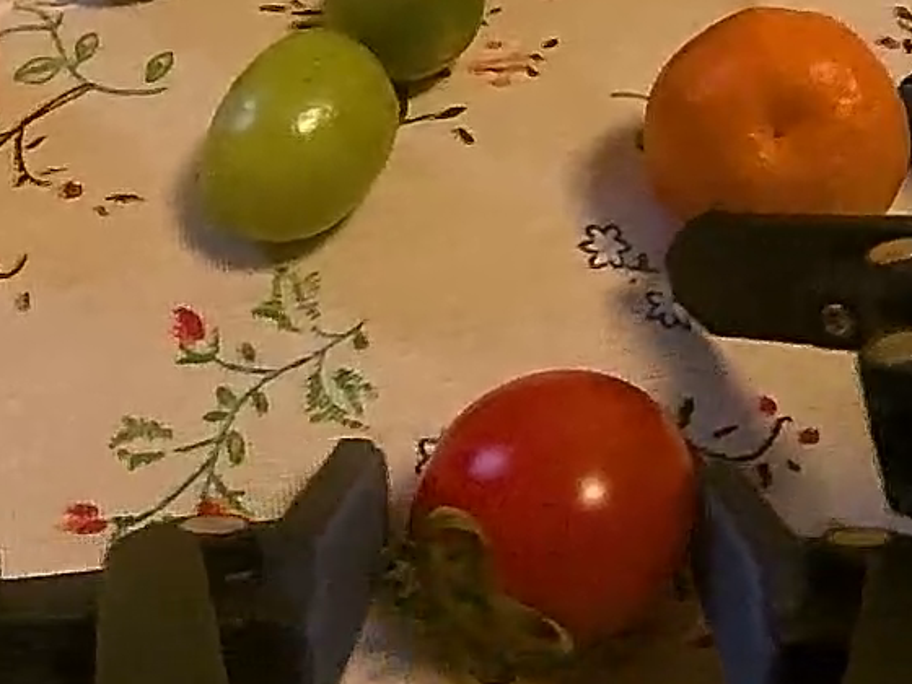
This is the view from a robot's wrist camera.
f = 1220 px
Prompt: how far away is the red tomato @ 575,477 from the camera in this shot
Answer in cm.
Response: around 13.1 centimeters

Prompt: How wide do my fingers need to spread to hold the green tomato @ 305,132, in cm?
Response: around 2.5 centimeters

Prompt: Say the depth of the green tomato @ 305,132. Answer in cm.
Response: around 17.6 centimeters

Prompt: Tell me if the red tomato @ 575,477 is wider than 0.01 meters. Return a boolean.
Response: true

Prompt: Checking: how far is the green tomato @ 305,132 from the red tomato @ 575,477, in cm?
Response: around 7.1 centimeters

